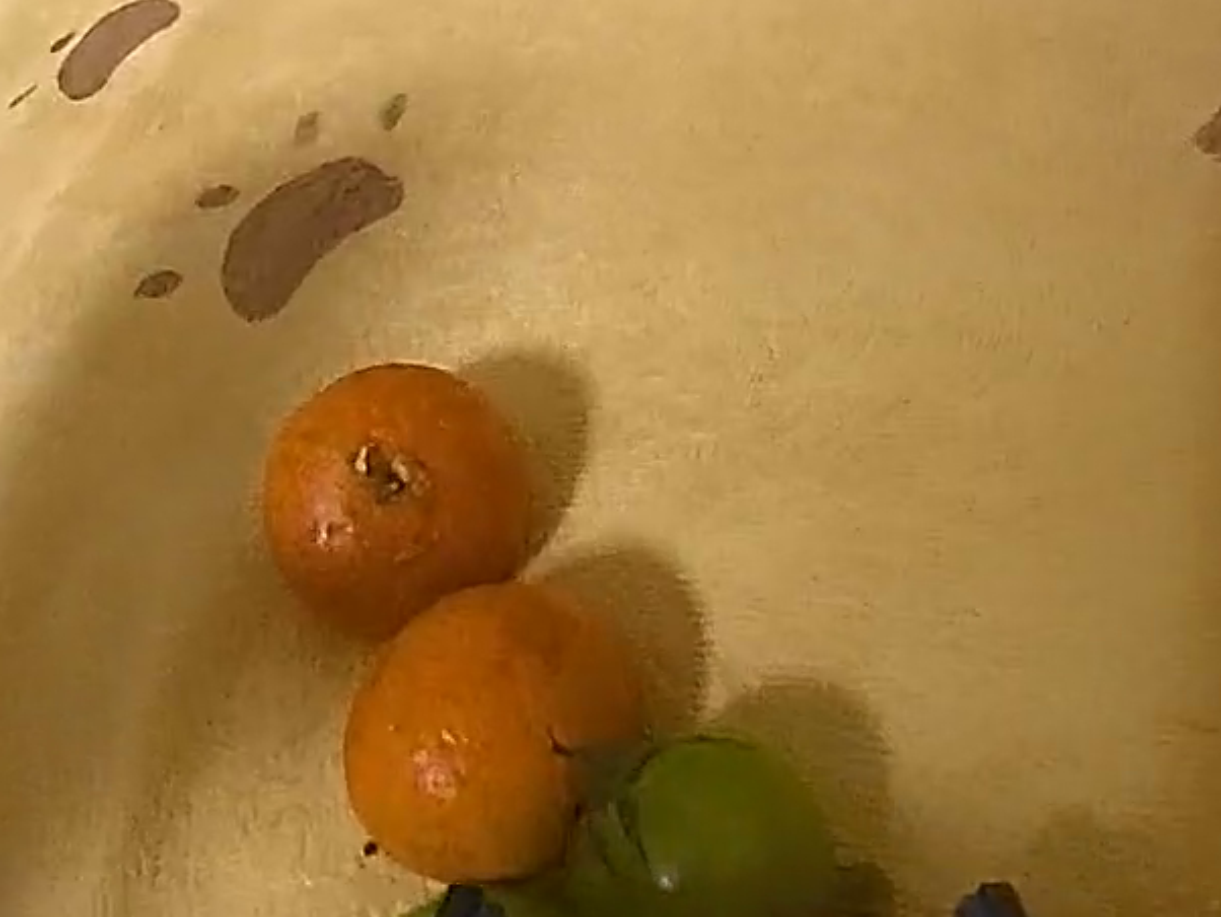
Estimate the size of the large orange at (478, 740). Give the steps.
Actual span ≈ 3.8 cm
Edges: (397, 862), (571, 602)
Span in pixels = sqrt((571 - 397)^2 + (862 - 602)^2) = 313 px
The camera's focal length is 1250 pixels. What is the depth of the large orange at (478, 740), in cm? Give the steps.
Distance from the camera = focal length * actual span / span in pixels = 1250 * 3.8 / 313 = 15.2 cm
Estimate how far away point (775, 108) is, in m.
0.206
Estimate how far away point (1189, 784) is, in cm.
13.0
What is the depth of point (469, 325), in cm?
20.1
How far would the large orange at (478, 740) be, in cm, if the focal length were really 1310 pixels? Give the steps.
Distance from the camera = focal length * actual span / span in pixels = 1310 * 3.8 / 313 = 15.9 cm
